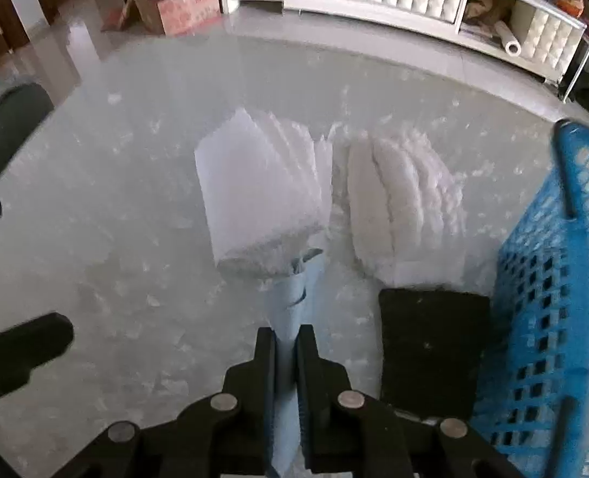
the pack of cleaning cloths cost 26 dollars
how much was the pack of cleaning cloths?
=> 26 dollars
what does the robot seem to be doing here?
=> sorting or folding cloths
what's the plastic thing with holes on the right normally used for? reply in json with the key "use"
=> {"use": "holding or carrying things"}
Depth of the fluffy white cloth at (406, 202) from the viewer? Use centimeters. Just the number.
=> 23.0
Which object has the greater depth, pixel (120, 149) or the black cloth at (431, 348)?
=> pixel (120, 149)
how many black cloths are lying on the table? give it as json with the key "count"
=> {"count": 1}
